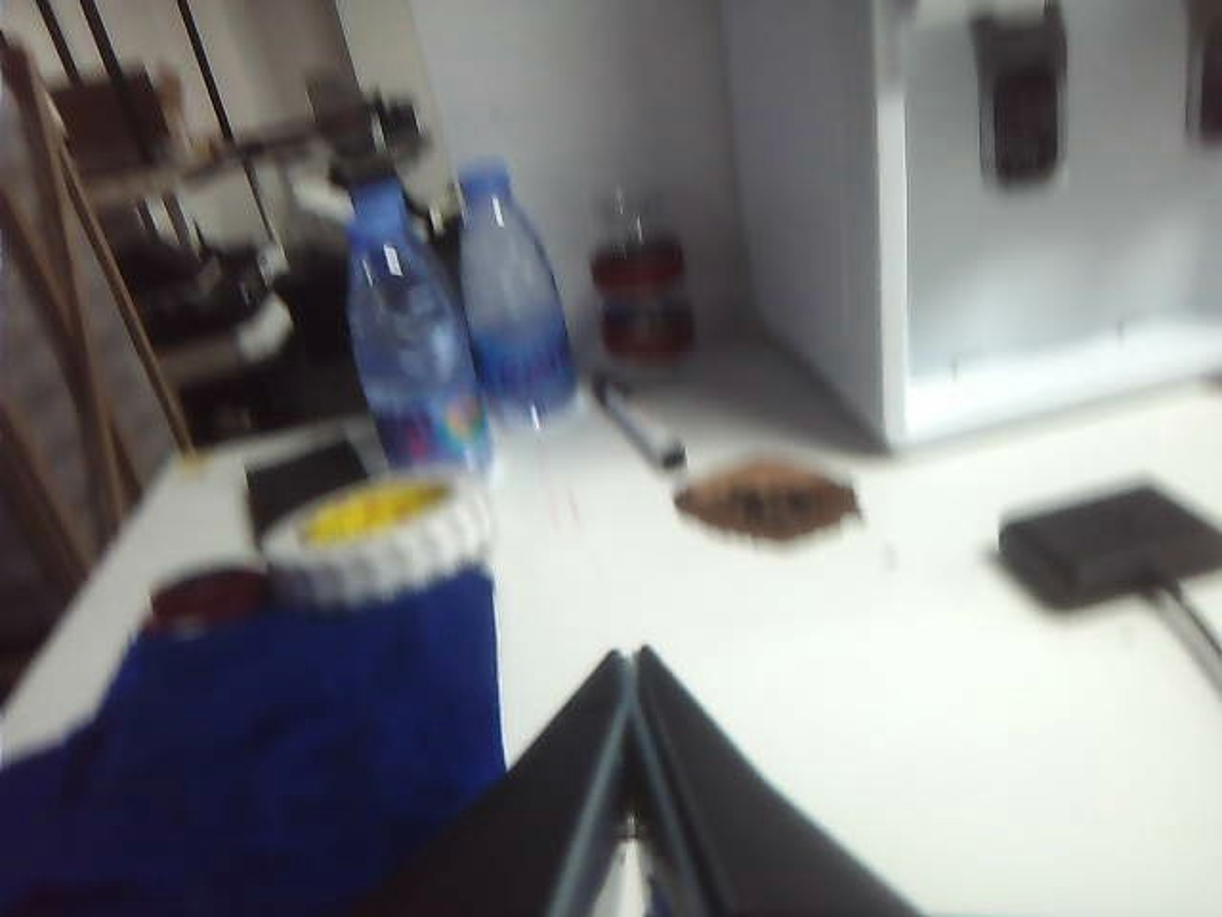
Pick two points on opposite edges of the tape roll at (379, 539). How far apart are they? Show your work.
True size ≈ 10.9 cm
Edges: (270, 570), (488, 509)
Apparent size = sqrt((488 - 270)^2 + (570 - 509)^2) = 226 px
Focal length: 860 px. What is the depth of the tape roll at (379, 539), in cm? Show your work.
Depth = focal length * true size / apparent size = 860 * 10.9 / 226 = 41.5 cm
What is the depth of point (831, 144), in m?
0.464
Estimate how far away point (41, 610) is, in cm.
178.2
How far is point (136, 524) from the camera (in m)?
0.576
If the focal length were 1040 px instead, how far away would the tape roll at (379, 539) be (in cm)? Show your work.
Depth = focal length * true size / apparent size = 1040 * 10.9 / 226 = 50.2 cm
